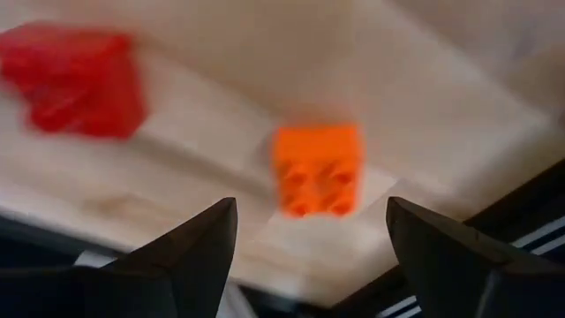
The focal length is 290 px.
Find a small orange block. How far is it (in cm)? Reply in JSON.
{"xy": [317, 168], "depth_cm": 11.0}
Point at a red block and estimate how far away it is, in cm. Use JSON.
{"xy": [75, 81], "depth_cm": 8.8}
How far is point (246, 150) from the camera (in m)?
0.129
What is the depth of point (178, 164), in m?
0.135
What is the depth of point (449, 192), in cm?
14.5
